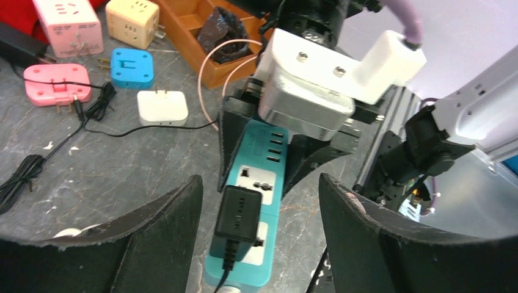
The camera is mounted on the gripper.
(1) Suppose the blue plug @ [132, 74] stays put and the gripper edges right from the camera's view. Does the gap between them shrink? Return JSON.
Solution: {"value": "no"}
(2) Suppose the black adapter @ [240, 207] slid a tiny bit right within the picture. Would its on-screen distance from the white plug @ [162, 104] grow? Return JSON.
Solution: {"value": "yes"}
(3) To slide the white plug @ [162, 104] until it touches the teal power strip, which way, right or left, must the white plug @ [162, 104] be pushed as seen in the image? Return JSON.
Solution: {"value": "right"}
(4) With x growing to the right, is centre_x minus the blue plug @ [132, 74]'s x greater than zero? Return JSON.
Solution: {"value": "yes"}
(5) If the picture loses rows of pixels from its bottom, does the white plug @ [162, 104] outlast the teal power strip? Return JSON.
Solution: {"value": "yes"}
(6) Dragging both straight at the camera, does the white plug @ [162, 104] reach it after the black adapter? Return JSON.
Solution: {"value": "yes"}
